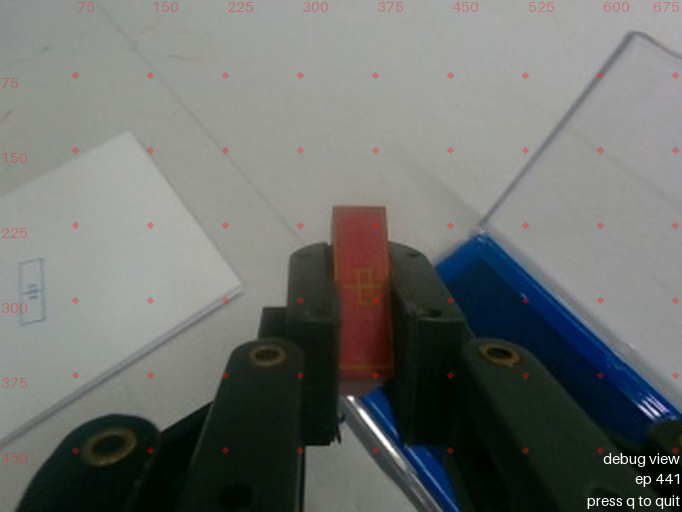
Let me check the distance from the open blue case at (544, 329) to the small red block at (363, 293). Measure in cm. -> 11.1
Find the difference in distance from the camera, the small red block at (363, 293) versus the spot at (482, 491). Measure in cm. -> 2.7
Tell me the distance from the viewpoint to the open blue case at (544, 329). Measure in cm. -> 17.5
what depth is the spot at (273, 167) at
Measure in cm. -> 22.6
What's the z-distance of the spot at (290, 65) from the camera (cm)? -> 26.3
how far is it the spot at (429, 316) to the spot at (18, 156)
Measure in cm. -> 23.7
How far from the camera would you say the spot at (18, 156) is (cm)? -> 22.3
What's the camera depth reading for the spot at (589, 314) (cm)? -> 19.5
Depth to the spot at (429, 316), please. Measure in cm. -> 7.9
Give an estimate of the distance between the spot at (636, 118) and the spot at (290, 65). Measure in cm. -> 18.7
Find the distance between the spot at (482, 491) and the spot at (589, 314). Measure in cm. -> 15.4
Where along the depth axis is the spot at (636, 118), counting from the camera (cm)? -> 25.2
